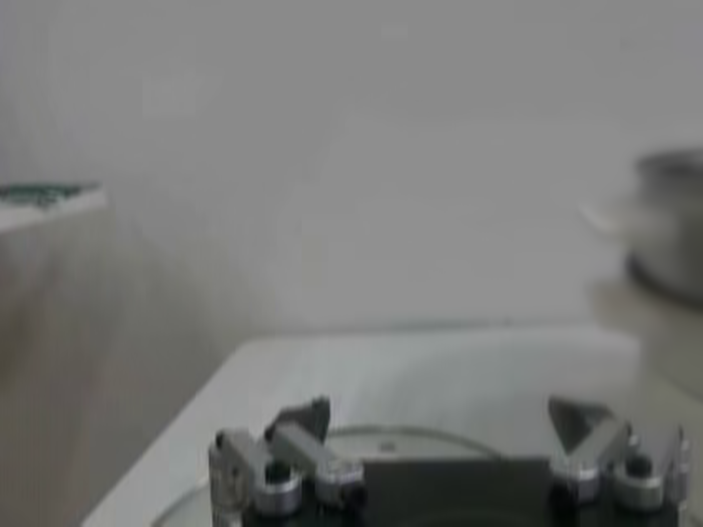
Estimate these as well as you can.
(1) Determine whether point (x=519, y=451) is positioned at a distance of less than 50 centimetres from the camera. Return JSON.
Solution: {"estimate": true}
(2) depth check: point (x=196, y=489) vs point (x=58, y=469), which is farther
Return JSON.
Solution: {"estimate": "point (x=58, y=469)"}
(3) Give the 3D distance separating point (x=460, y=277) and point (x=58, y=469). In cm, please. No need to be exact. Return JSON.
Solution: {"estimate_cm": 68}
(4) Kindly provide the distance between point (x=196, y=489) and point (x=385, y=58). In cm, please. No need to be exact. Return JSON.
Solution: {"estimate_cm": 47}
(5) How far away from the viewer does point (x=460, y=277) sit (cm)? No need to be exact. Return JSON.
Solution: {"estimate_cm": 67}
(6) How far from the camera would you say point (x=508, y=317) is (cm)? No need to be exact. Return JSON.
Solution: {"estimate_cm": 67}
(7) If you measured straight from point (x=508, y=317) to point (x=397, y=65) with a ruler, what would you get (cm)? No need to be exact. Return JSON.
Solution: {"estimate_cm": 33}
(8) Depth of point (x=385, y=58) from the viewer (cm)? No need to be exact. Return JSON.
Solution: {"estimate_cm": 62}
